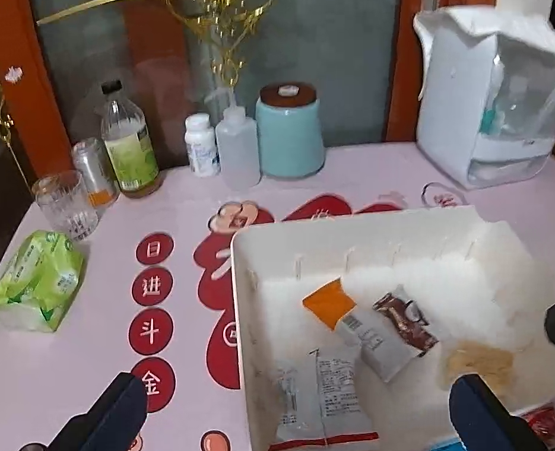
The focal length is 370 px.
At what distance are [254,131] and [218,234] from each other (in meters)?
0.16

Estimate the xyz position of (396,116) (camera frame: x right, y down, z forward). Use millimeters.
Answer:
(223, -213, 654)

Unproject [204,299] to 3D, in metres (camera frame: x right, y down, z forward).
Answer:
(-0.085, 0.085, 0.411)

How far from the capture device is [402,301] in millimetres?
389

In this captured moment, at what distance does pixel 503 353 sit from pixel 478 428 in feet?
0.94

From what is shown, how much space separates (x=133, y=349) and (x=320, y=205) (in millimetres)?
320

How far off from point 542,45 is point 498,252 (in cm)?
34.4

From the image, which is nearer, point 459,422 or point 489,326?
point 459,422

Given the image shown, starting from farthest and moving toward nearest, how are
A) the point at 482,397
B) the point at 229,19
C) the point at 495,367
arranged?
the point at 229,19, the point at 495,367, the point at 482,397

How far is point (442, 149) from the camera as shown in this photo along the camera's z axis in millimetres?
553

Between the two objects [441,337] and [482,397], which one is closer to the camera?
[482,397]

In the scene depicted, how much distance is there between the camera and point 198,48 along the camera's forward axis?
1.736 feet

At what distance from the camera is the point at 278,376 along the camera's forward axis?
1.004ft

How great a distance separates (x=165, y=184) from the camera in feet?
1.94

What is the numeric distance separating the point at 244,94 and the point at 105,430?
1.938 ft

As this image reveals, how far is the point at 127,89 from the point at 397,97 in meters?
0.47

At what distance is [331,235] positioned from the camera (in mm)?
387

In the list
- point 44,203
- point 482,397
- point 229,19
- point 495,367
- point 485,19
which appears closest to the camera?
point 482,397

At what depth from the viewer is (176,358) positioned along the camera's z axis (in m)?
0.35

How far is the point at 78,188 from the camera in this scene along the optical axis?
0.49m

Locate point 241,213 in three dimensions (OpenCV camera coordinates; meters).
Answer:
(-0.052, -0.017, 0.522)

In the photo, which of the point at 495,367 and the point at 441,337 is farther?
the point at 441,337

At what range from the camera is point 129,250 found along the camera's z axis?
479mm
